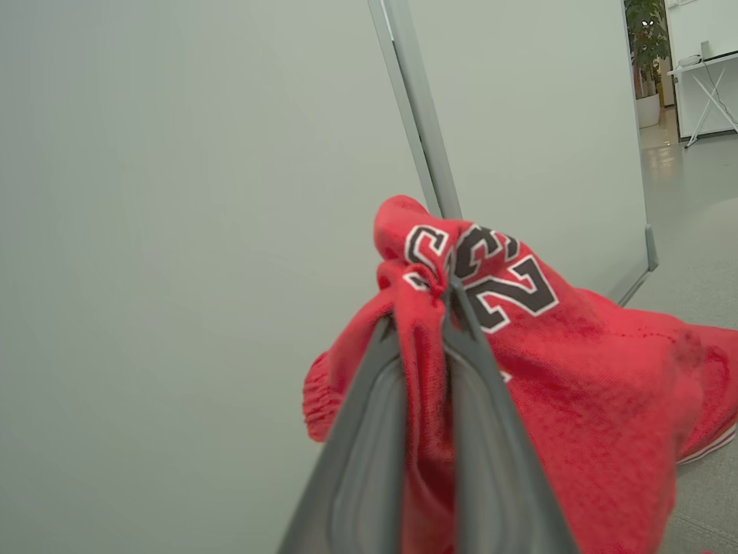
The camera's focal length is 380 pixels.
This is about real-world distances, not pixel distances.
The segment joining the spot at pixel column 118, row 457 and the spot at pixel column 69, row 179 has a length of 30.5 centimeters.
The segment joining the spot at pixel column 716, row 330 and the spot at pixel column 312, row 235 has a length of 54.3 centimeters.
The segment joining the spot at pixel column 131, row 28 and the spot at pixel column 736, row 488 has a length of 78.8 centimeters.
Relative to the camera, the spot at pixel column 131, row 28 sits at a depth of 39.8 centimeters.
The spot at pixel column 312, row 235 is at a depth of 55.4 centimeters.
